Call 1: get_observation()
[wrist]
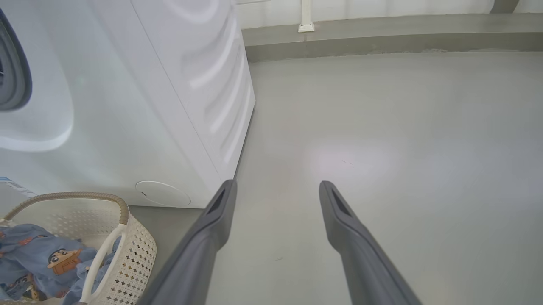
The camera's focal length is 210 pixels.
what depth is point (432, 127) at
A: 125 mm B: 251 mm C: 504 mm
C
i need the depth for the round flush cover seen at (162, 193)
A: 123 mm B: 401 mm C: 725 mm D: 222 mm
B
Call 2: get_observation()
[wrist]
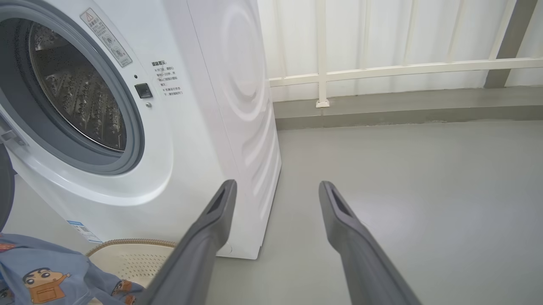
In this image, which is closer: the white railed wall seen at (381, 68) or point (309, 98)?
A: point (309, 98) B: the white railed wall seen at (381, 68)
B
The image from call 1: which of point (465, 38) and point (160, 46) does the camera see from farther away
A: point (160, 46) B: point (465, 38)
B
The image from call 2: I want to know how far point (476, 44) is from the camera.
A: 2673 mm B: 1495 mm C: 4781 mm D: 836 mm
D
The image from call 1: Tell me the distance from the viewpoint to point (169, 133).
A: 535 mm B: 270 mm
B
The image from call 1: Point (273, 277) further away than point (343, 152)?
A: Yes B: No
B
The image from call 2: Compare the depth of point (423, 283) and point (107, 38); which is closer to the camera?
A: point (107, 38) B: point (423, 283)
A
